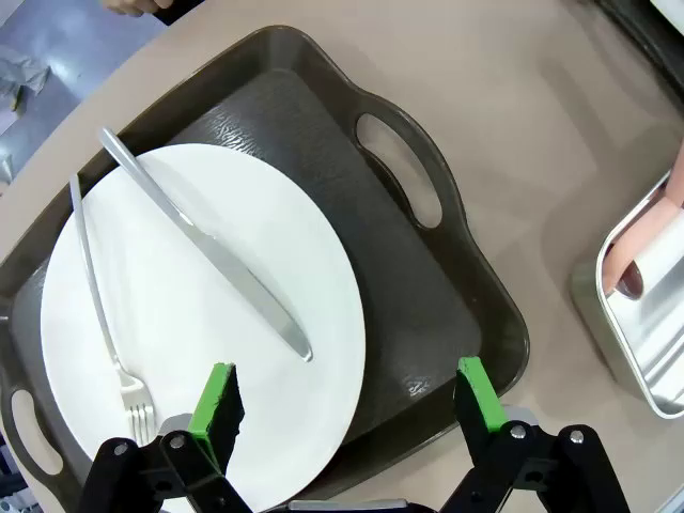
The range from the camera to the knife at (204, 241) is 0.236 m.
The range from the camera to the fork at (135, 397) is 0.238 m.
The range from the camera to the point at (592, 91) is 0.235 m.
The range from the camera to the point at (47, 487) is 0.239 m.
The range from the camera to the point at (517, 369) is 0.196 m.
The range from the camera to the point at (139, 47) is 1.246 m.
